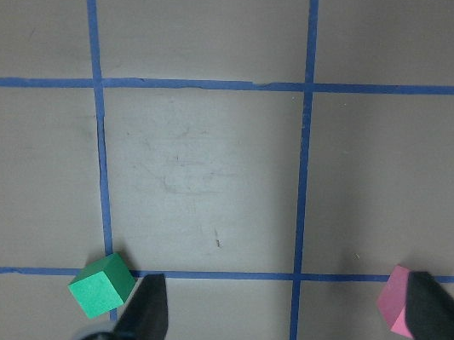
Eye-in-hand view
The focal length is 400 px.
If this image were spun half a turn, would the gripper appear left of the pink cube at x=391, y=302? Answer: no
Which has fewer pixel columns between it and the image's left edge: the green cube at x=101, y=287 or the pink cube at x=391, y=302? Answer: the green cube
